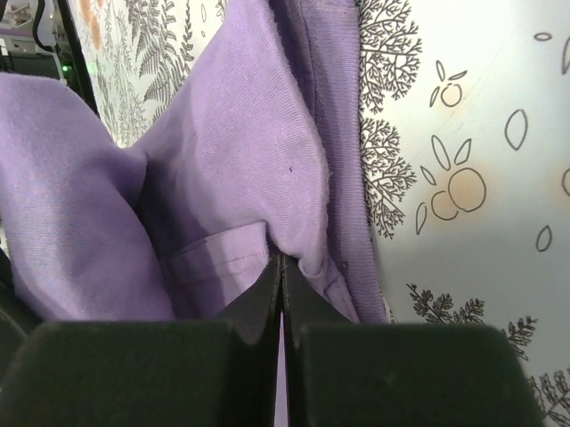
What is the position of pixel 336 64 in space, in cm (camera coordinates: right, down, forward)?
(1.6, -4.9, 11.2)

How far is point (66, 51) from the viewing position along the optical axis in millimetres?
410

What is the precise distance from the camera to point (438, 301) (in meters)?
0.102

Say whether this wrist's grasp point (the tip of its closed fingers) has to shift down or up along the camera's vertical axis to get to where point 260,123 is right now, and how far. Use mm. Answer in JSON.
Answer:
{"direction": "up", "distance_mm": 54}

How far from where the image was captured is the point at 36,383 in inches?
1.20

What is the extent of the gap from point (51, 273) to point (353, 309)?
0.105 meters

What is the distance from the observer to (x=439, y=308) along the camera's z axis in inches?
4.01

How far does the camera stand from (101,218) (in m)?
0.135

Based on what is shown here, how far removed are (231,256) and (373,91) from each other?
9.5 centimetres

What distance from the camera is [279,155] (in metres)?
0.128

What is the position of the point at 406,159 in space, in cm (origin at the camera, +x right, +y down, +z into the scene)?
(3.5, -1.7, 10.2)

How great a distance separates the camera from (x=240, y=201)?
15.3 centimetres

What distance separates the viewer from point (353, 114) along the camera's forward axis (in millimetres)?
112

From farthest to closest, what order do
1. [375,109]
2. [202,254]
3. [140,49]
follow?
[140,49]
[202,254]
[375,109]

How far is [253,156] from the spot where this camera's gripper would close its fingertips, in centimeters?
4.6

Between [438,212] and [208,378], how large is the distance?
0.084 m

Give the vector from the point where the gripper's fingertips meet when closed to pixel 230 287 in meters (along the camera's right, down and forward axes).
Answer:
(-0.025, 0.014, 0.017)

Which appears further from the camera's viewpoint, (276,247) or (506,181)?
(276,247)

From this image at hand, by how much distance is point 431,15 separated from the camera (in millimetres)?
89

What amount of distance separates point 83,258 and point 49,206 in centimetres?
2.1

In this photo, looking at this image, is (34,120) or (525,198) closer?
(525,198)

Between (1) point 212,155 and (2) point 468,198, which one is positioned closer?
(2) point 468,198

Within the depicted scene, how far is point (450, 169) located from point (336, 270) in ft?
0.171

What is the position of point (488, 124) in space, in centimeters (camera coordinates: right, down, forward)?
(4.9, -2.2, 8.3)

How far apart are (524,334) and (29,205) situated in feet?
0.502

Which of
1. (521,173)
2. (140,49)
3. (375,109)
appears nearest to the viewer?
(521,173)

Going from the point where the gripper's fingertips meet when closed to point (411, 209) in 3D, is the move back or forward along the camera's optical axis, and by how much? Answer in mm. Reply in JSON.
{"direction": "back", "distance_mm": 46}
